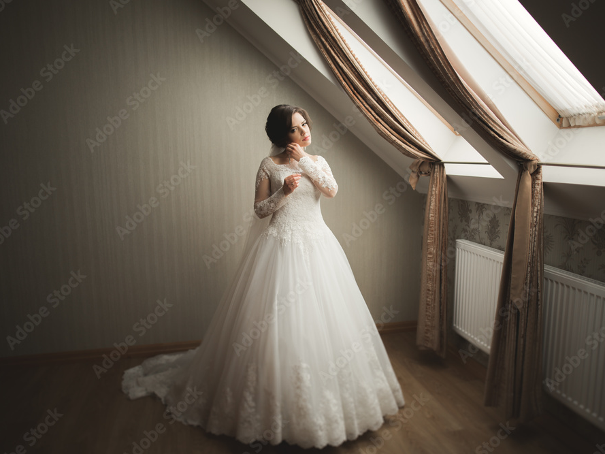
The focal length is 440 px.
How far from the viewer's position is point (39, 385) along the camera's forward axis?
267 cm

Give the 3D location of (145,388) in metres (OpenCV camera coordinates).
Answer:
(-0.91, 0.94, 2.57)

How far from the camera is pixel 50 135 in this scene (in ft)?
8.97

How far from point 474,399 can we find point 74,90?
297cm

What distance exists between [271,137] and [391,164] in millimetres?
1173

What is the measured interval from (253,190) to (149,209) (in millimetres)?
691

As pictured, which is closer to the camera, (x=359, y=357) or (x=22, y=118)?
(x=359, y=357)

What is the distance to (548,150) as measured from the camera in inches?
81.3

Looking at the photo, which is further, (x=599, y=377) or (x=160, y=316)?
(x=160, y=316)

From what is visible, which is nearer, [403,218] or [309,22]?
[309,22]

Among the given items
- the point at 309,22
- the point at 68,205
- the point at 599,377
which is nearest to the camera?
the point at 599,377

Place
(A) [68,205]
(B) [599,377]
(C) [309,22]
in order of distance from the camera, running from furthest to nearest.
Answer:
(A) [68,205]
(C) [309,22]
(B) [599,377]

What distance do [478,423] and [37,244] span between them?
9.15 ft

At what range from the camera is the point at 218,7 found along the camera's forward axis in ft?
9.04

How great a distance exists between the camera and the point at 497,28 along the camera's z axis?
1.91 m

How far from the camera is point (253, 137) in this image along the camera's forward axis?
9.69 ft

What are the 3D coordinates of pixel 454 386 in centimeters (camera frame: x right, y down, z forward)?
(89, 93, 258)

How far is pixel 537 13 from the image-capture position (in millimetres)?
1149

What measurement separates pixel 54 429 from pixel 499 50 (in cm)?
282

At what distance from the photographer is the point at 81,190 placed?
2820mm

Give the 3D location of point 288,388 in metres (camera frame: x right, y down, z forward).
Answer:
(-0.06, 0.72, 1.97)

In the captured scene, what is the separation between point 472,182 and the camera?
99.2 inches

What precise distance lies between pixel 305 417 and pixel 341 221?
155 cm
